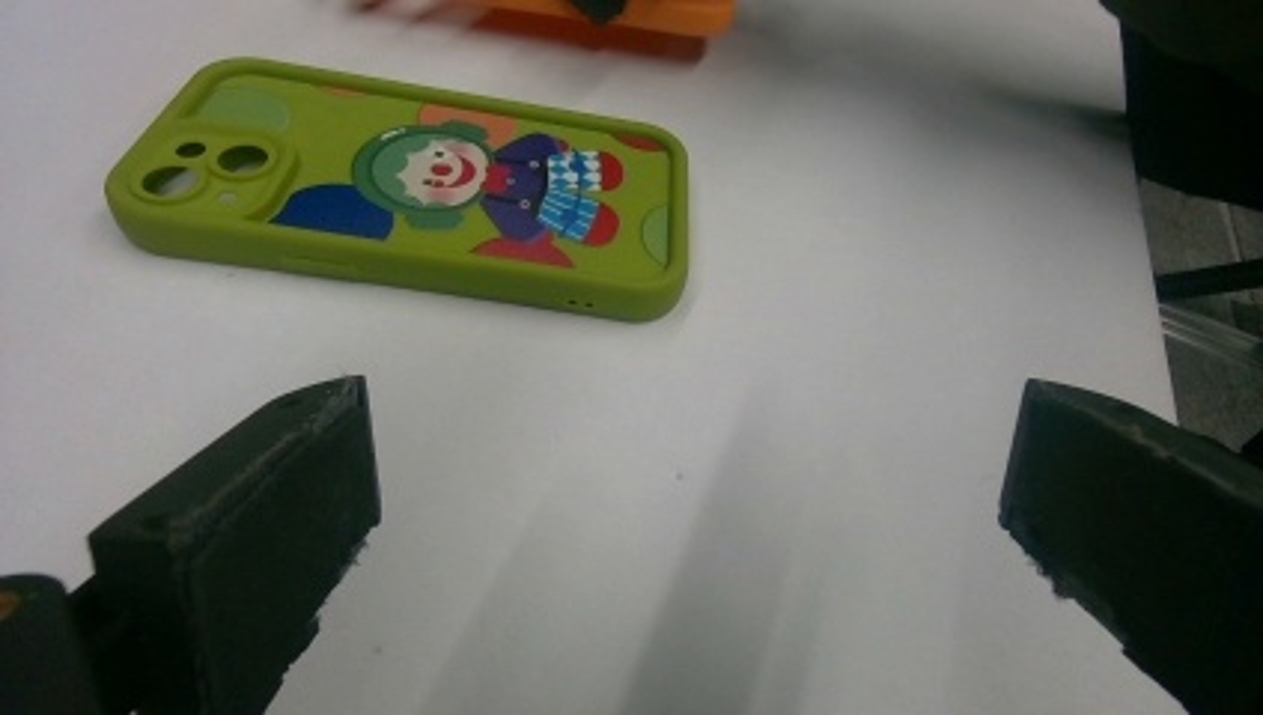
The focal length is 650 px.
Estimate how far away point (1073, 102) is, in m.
0.300
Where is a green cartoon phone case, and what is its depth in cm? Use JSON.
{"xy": [305, 171], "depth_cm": 17.7}
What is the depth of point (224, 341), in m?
0.154
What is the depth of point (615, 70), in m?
0.252
